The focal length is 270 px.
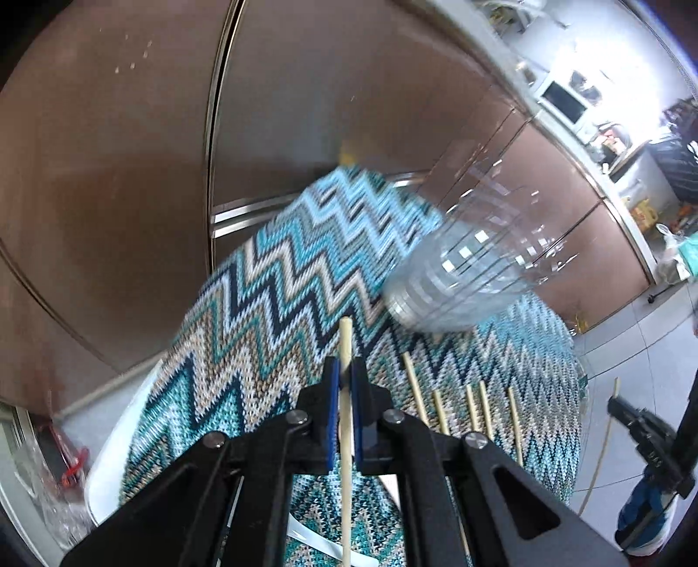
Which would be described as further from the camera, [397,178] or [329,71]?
[397,178]

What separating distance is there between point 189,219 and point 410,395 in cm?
31.7

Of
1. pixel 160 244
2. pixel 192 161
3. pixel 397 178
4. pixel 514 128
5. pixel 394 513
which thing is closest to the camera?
pixel 394 513

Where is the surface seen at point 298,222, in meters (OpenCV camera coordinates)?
(-0.051, -0.078, 0.284)

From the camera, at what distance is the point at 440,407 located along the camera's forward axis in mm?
231

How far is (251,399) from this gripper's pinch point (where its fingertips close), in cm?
9.5

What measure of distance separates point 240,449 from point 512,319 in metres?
0.416

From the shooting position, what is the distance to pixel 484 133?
0.614m

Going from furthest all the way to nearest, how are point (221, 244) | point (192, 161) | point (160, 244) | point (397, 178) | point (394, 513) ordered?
point (397, 178) → point (221, 244) → point (160, 244) → point (192, 161) → point (394, 513)

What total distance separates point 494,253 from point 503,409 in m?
0.210

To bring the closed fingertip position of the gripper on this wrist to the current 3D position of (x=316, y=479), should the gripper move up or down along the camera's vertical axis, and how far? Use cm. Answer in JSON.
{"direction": "down", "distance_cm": 10.3}

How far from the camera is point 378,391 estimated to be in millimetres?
96

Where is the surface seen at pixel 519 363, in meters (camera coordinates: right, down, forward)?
(0.250, 0.100, 0.317)

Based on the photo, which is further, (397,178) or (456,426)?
(397,178)

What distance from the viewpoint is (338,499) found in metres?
0.160

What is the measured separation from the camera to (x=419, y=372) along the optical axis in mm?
248

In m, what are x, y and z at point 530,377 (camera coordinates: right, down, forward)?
(0.271, 0.123, 0.310)

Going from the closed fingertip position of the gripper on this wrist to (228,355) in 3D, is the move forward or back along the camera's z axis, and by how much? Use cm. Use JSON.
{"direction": "forward", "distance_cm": 5.9}

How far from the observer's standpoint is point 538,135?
742 mm

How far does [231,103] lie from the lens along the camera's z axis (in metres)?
0.190

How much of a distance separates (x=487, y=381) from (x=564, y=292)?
107.0cm

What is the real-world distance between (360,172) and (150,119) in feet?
1.016

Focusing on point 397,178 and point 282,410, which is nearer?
point 282,410

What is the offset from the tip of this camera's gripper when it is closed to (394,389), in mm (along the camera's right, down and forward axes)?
(44, 52, 98)

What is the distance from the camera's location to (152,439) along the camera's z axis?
0.424 feet

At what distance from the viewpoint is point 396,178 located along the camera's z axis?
549mm

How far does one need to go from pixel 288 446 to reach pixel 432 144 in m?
0.616
